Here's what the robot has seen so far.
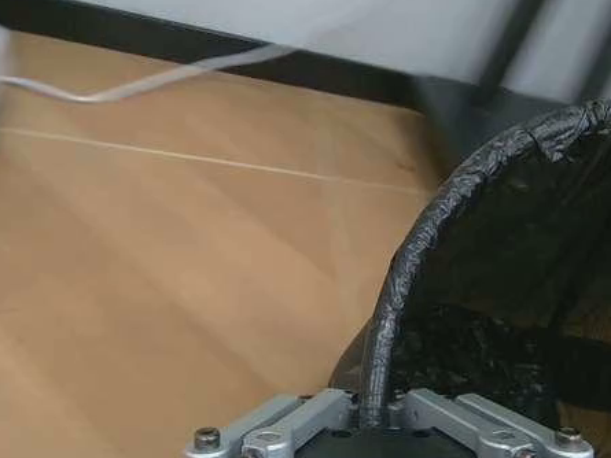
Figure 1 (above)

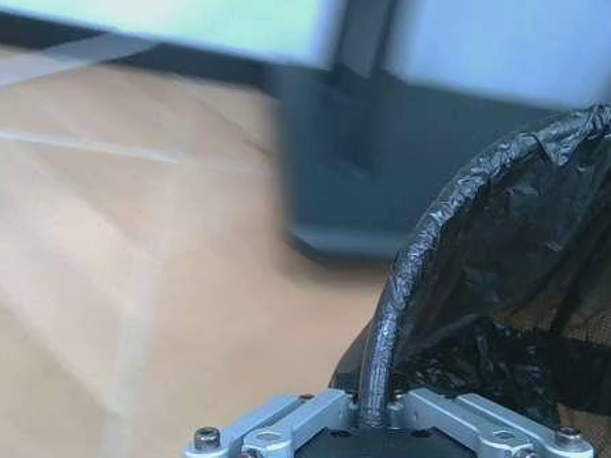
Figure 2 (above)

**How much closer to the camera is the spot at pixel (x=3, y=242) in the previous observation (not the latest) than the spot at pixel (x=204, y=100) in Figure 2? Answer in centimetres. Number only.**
38.6

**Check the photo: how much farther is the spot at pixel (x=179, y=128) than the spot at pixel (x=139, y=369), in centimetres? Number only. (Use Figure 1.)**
26.7

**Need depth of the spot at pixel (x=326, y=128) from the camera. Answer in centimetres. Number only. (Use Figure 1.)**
83.1

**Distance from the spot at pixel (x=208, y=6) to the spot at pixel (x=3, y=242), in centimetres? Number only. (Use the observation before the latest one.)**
45.3

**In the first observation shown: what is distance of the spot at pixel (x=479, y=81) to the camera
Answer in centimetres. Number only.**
78.2

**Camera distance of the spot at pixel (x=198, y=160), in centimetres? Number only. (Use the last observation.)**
79.2

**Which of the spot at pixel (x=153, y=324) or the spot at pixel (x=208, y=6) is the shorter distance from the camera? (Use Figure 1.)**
spot at pixel (x=153, y=324)

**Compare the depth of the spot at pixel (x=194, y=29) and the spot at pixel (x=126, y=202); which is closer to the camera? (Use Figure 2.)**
spot at pixel (x=126, y=202)

